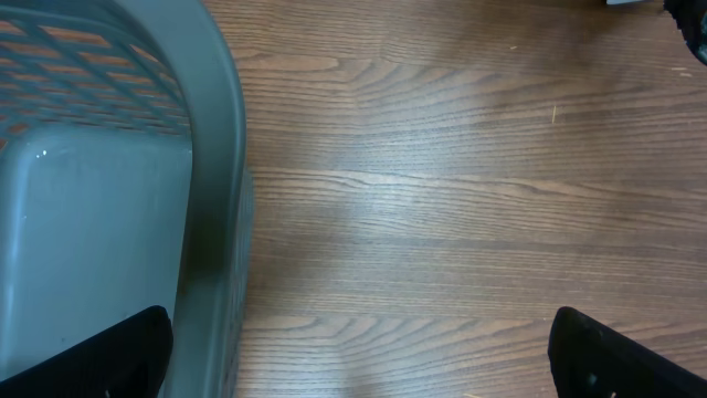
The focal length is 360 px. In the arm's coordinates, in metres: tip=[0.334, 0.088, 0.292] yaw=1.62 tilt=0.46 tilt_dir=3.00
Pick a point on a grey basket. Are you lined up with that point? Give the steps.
Grey basket: at (138, 239)
Going straight down, the gripper lands at: (327, 230)
Error right in the image: about -0.192 m
Error up in the image: about -0.009 m
Image right, in the arm's axes = (cos(yaw), sin(yaw)) = (cos(1.62), sin(1.62)) = (-0.049, 0.999)
Image up, in the arm's axes = (-sin(yaw), cos(yaw)) = (-0.999, -0.049)
Move = error right * image right + error up * image up = -0.192 * (-0.049, 0.999) + (-0.009) * (-0.999, -0.049) = (0.018, -0.191) m
Goal = tip + move = (0.334, 0.088) + (0.018, -0.191) = (0.352, -0.103) m
Distance to move = sqrt(0.018^2 + (-0.191)^2) = 0.192 m
Lined up (within 0.02 m)? 0.192 >= 0.02, so no
